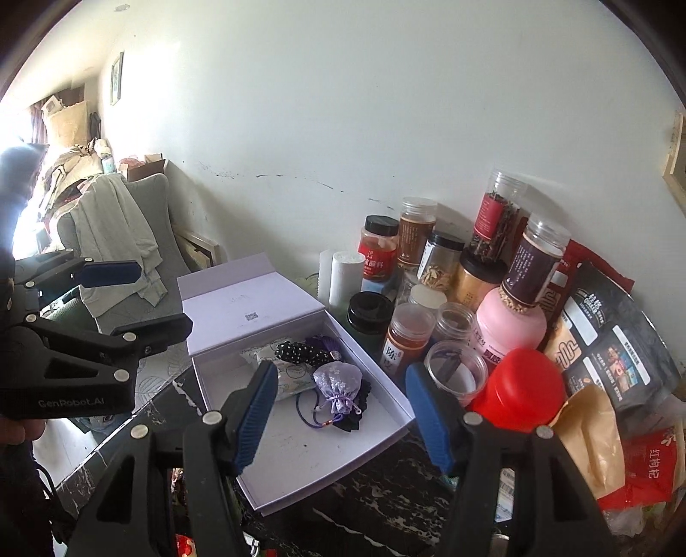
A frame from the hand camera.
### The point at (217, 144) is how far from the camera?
Roughly 63.9 centimetres from the viewpoint.

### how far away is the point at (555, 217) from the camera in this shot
It's about 31.6 centimetres away.

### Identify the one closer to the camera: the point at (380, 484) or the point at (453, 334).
The nearer one is the point at (380, 484).

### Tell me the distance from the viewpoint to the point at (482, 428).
The point at (482, 428) sits about 6.8 centimetres away.

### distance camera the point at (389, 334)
I'd estimate 34.2 centimetres.

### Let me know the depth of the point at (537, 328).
25.9 centimetres from the camera.

